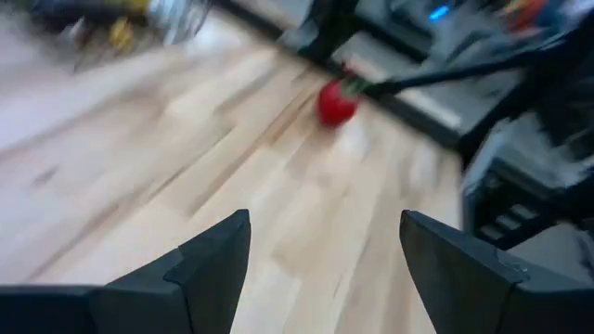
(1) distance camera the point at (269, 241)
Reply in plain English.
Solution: The depth at the point at (269, 241) is 32.0 centimetres.
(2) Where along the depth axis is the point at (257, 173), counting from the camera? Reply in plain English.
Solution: As far as I can tell, the point at (257, 173) is 37.7 centimetres from the camera.
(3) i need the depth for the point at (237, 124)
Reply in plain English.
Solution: The distance between the lens and the point at (237, 124) is 42.3 centimetres.
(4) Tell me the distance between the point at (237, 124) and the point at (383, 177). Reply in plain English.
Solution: The distance separating the point at (237, 124) and the point at (383, 177) is roughly 23.6 centimetres.
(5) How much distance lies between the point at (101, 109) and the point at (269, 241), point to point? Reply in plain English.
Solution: A straight line from the point at (101, 109) to the point at (269, 241) would be 25.1 centimetres long.
